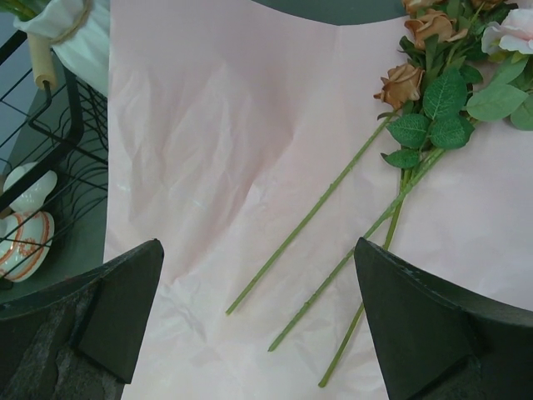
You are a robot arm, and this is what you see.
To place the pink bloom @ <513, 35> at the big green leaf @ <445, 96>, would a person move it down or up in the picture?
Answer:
down
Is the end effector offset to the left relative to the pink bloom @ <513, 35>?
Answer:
Yes.
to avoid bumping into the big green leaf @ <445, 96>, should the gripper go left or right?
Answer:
left
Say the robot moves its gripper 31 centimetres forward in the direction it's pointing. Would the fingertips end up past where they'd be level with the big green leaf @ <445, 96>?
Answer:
Yes.
